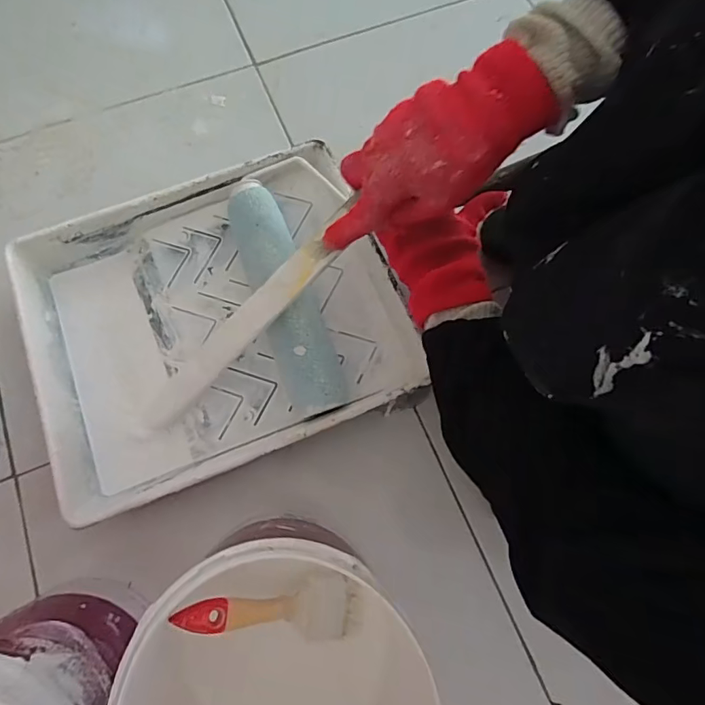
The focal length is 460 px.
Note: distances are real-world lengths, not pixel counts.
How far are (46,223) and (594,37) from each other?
1.769 ft

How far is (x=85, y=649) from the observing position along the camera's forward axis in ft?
1.025

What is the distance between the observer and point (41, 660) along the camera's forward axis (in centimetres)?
27.6

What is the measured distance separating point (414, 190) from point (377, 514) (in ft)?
1.135

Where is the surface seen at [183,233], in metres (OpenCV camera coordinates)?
(-0.187, -0.131, 0.471)

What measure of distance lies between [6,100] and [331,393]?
1.839 feet

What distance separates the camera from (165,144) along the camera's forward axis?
518 mm

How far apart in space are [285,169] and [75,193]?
261 mm

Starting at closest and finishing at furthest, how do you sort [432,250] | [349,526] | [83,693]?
[83,693], [432,250], [349,526]

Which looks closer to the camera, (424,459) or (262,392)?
(262,392)

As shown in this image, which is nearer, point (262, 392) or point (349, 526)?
point (262, 392)

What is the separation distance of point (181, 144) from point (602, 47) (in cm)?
44.5

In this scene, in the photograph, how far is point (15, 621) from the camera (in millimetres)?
316

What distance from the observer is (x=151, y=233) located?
0.467 metres

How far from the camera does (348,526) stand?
0.508 metres

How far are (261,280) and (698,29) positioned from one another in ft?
1.125

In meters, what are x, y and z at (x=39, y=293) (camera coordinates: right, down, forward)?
(-0.326, -0.061, 0.431)

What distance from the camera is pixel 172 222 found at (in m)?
0.470

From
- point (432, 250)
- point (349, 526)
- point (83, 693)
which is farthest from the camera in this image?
point (349, 526)

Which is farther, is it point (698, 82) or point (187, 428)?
point (187, 428)

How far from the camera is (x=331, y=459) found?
50.8cm

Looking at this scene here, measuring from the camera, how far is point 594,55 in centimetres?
26.9

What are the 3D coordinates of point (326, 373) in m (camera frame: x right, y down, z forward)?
(-0.027, 0.016, 0.408)
